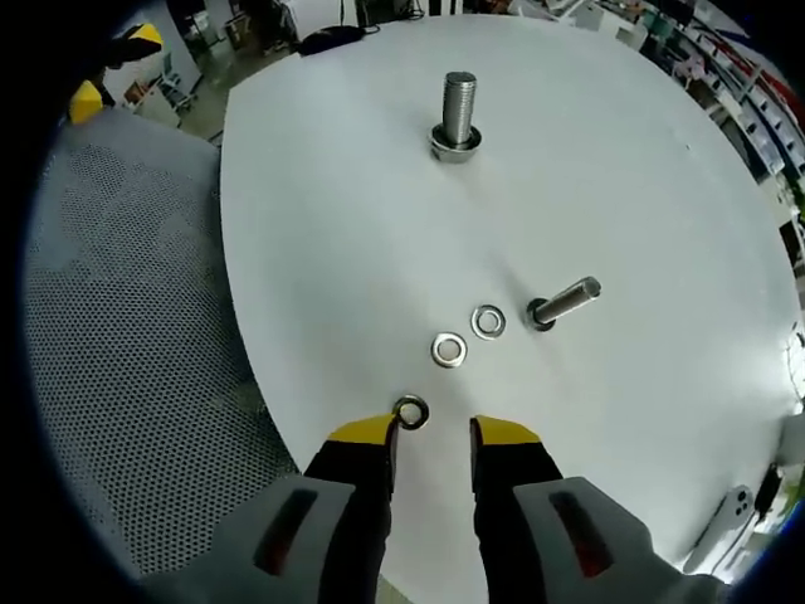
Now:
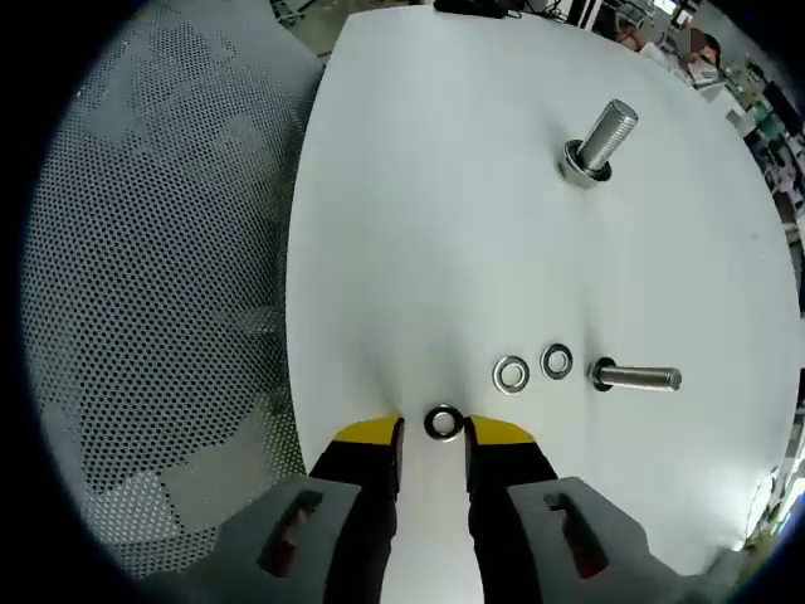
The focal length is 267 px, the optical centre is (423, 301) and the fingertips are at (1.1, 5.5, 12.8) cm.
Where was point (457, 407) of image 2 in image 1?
[414, 395]
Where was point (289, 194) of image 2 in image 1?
[225, 266]
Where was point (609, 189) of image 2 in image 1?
[485, 152]
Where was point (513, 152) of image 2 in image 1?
[388, 160]
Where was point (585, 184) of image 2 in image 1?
[461, 159]
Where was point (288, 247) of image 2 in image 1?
[234, 309]
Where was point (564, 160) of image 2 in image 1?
[433, 146]
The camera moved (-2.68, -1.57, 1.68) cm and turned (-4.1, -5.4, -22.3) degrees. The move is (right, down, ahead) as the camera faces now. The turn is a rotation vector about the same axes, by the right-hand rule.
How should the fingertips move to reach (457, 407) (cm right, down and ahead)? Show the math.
Same point in image 1: (414, 395)
Lens distortion: too large to triangulate
Depth: about 12.6 cm
Right of the camera: about 1.7 cm
Down from the camera: about 5.3 cm
From the fingertips = (right, down, depth) - fingertips = (1.7, 5.3, 12.6) - (1.1, 5.5, 12.8) = (0.6, -0.2, -0.2) cm
Between the fingers? yes
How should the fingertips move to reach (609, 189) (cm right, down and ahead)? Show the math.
Same point in image 1: (485, 152)
Lens distortion: too large to triangulate
Depth: about 14.9 cm
Right of the camera: about 13.7 cm
Down from the camera: about -8.3 cm
From the fingertips = (right, down, depth) - fingertips = (13.7, -8.3, 14.9) - (1.1, 5.5, 12.8) = (12.6, -13.8, 2.1) cm
Between the fingers? no
